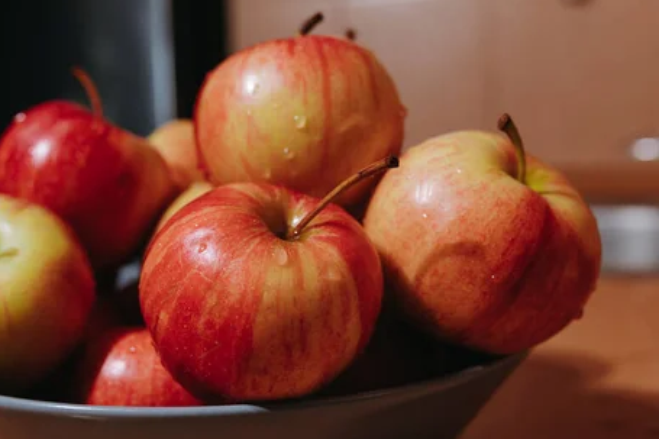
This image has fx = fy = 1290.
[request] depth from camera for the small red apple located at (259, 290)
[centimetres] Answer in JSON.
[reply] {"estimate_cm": 38.5}
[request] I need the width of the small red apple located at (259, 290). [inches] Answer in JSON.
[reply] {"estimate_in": 2.9}
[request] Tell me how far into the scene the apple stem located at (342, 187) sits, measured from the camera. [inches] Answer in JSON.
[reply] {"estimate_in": 16.2}
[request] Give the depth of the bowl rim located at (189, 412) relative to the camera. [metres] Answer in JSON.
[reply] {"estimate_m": 0.383}
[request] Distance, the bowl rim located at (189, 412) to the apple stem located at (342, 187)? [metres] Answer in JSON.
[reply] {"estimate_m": 0.087}
